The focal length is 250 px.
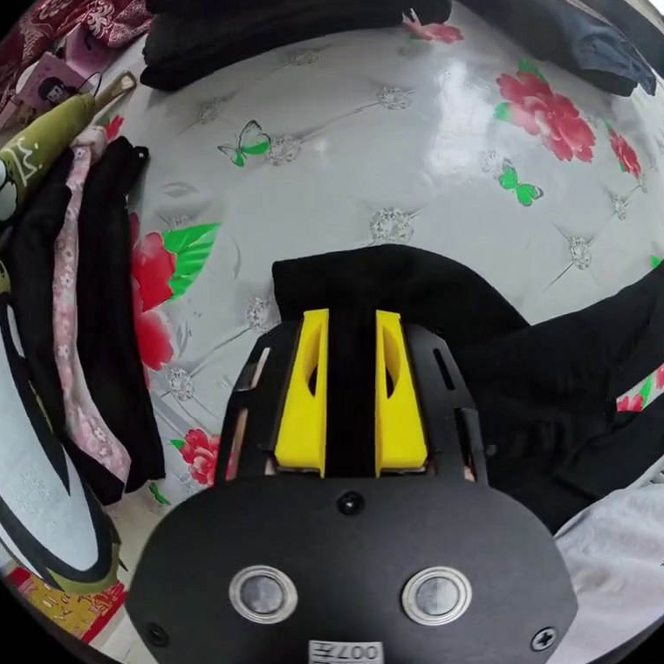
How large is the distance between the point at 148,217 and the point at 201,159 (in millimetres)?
75

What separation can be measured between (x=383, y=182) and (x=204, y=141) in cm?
17.2

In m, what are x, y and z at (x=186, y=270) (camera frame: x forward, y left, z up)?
(0.184, 0.124, 0.049)

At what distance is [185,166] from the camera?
0.17 meters

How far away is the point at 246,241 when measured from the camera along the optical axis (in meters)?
0.17

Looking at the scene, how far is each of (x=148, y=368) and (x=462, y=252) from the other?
0.29m

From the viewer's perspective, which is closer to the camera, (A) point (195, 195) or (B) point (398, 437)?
(B) point (398, 437)

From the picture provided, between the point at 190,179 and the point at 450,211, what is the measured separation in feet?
0.73

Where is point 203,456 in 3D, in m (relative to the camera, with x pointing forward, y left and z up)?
(0.206, 0.126, -0.122)

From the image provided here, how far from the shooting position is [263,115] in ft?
0.53

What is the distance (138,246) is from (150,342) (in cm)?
9.2

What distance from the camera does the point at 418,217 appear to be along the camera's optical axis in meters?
0.16

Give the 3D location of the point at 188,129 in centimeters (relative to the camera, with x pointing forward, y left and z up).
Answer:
(16.9, 15.0, 19.5)

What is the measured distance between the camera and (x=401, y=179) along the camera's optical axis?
15.6 cm

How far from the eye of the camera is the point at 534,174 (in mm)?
139

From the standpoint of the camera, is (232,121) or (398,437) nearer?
(398,437)

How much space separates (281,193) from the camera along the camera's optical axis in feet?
0.55

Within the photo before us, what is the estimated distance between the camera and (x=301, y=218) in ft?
0.55

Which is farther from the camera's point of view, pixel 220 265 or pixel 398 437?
pixel 220 265

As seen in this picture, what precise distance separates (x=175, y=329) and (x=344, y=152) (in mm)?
201

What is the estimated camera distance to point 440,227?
157 millimetres
